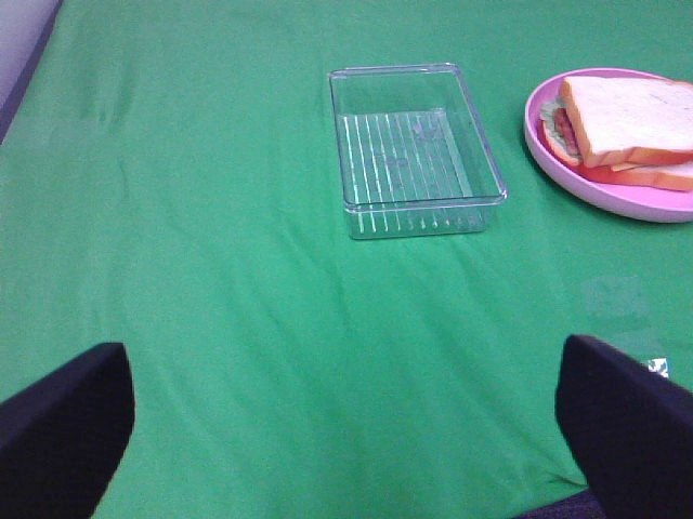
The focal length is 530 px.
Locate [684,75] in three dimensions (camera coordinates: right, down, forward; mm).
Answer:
(393, -186, 623)

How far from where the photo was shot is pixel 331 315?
1.355 ft

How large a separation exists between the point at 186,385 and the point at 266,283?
0.10 m

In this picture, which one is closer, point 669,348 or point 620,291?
point 669,348

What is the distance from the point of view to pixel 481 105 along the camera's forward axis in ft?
1.91

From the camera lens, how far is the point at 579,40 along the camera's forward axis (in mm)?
666

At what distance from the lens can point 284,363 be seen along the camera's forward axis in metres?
0.39

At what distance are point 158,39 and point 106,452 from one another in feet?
2.10

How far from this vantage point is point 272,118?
1.849 ft

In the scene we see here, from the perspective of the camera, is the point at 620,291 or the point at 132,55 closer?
the point at 620,291

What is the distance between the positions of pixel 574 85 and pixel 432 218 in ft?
0.72

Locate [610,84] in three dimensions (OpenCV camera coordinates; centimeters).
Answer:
(26.4, -15.0, 53.6)

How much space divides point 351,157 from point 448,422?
10.58 inches

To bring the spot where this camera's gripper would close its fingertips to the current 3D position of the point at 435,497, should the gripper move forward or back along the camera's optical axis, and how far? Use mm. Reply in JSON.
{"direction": "forward", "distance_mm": 211}

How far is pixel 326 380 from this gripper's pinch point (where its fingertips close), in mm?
268

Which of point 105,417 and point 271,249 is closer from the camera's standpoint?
point 105,417

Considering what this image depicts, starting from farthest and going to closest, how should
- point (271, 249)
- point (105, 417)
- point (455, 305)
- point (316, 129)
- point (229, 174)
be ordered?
point (316, 129) > point (229, 174) > point (271, 249) > point (455, 305) > point (105, 417)

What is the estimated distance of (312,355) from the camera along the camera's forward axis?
0.39 meters

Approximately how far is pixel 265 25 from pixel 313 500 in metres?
0.56

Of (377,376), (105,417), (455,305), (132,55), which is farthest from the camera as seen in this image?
(132,55)

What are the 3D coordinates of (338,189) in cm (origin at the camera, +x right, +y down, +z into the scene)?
(-0.6, -4.3, 49.8)

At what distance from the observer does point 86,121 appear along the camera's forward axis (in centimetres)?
55.5

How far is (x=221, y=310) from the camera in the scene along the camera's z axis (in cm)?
41.4

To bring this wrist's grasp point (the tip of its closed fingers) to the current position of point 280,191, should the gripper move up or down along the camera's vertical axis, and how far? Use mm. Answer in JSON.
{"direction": "up", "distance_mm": 73}

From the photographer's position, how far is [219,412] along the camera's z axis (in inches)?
14.31

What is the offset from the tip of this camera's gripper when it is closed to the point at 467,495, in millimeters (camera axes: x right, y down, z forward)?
(76, 129, 212)

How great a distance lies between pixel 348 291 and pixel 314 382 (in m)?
0.08
